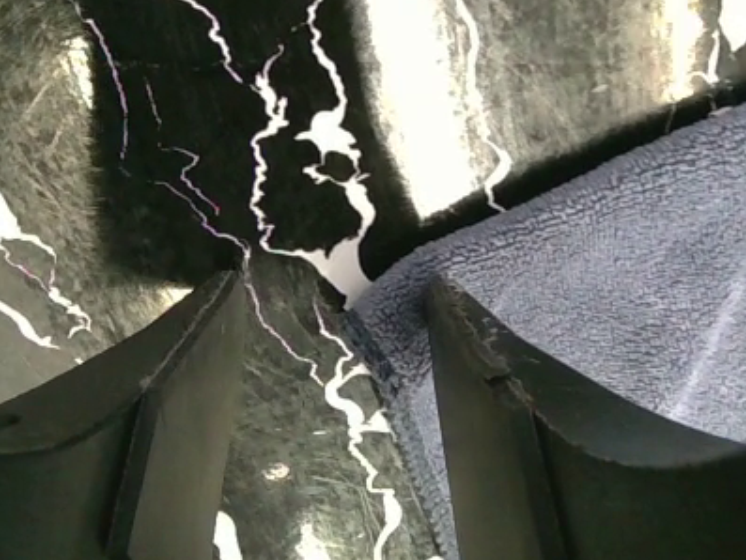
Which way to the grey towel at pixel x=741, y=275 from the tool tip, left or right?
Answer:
Right
